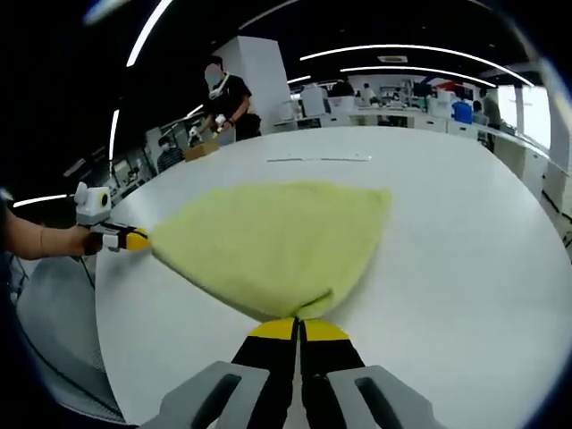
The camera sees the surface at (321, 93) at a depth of 2.02m.
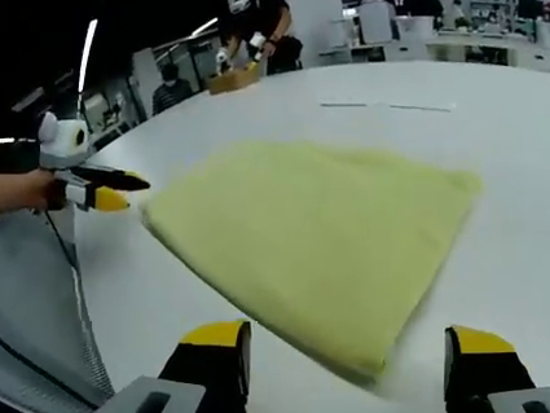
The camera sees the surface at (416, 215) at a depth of 0.20m.
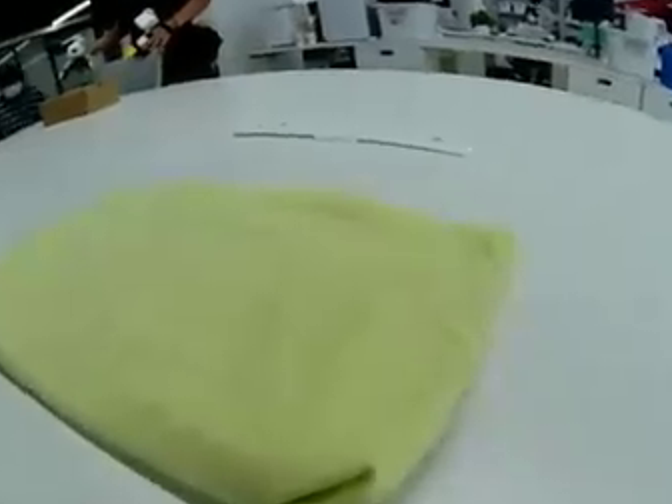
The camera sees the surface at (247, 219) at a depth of 0.28m.
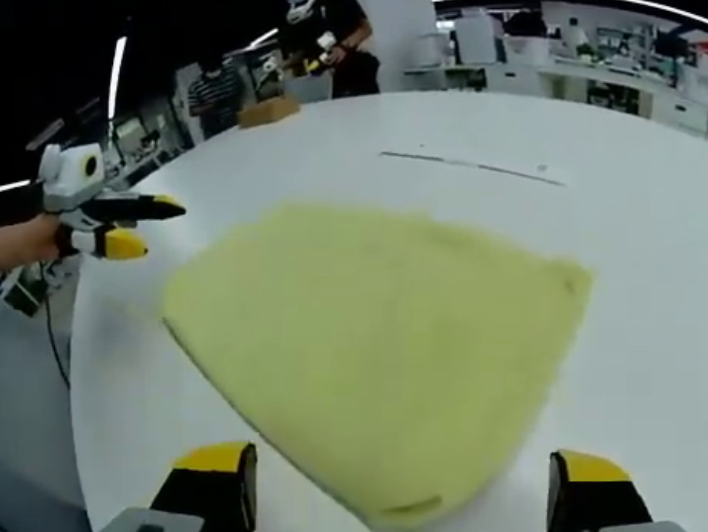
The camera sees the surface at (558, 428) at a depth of 0.12m.
